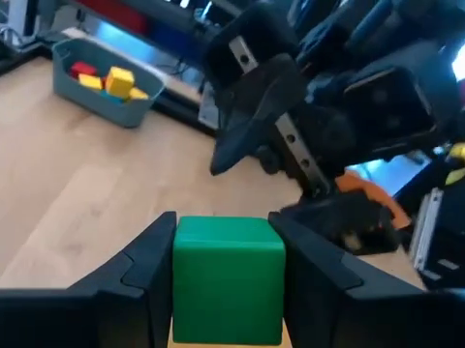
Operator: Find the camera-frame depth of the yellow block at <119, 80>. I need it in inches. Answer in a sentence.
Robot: The yellow block at <119, 80> lies at roughly 17.4in from the camera.
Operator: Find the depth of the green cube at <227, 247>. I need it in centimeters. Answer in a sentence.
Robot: From the lens, the green cube at <227, 247> is about 8.0cm away.
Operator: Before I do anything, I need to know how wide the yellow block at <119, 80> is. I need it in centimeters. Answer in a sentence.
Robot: The breadth of the yellow block at <119, 80> is about 3.9cm.
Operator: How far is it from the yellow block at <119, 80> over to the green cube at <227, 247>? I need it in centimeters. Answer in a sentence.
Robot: The 3D distance between the yellow block at <119, 80> and the green cube at <227, 247> comes to 40.8cm.
